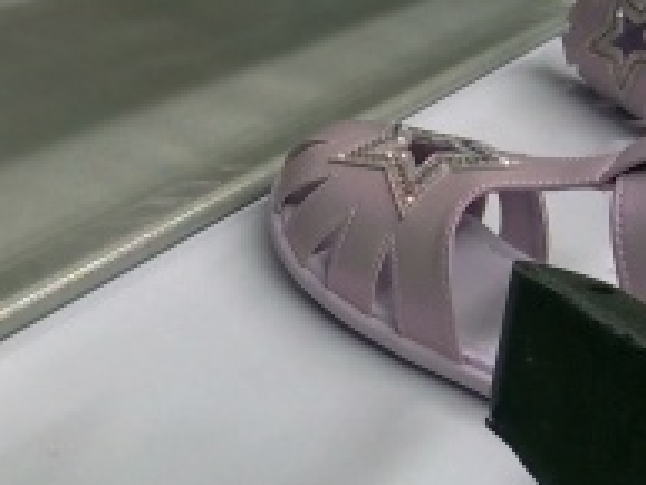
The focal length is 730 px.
- line length the surface at (155, 265) to the surface at (393, 379): 3.2 in
- the surface at (38, 102) or the surface at (162, 346) farther away: the surface at (38, 102)
- pixel of the glittered star: (423, 158)
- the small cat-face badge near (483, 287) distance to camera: no small cat-face badge visible
